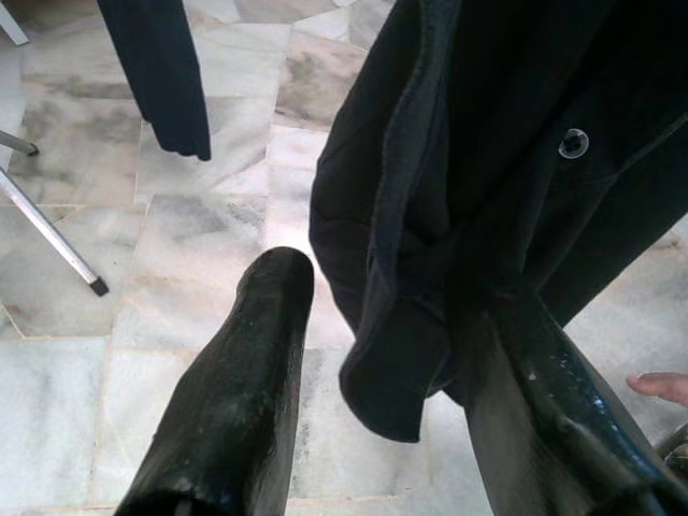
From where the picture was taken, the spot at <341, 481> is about 688 mm away.
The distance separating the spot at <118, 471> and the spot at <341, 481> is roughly 363 mm.
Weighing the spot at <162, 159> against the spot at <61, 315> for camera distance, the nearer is the spot at <61, 315>.
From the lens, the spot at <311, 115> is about 1056 mm away.
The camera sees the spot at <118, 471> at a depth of 700 mm.
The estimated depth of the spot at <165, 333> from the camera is 805 mm.
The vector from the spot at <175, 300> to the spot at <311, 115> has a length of 543 mm.
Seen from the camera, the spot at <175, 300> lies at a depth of 835 mm.
